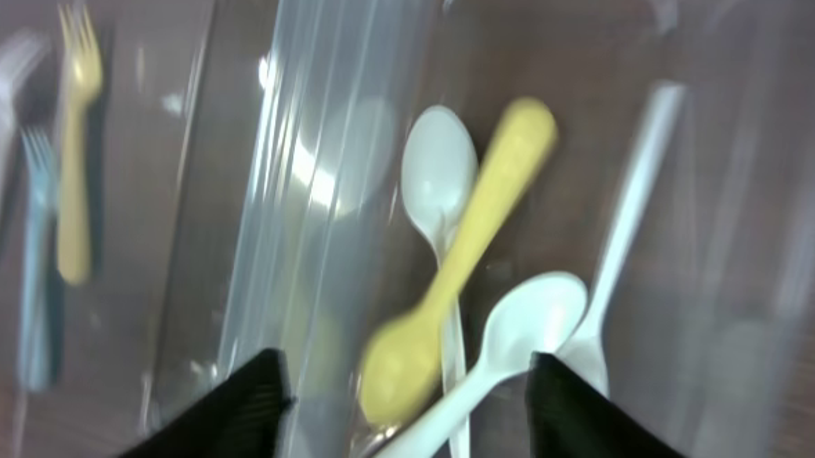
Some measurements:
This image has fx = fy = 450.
From the camera's perspective, is 'to the right of the yellow spoon near [400, 361]' a wrong description of where the white spoon near [536, 317] is?
Options: yes | no
Answer:
no
Is the white spoon near [536, 317] closer to the image's right edge than to its left edge?
Options: yes | no
Answer:
yes
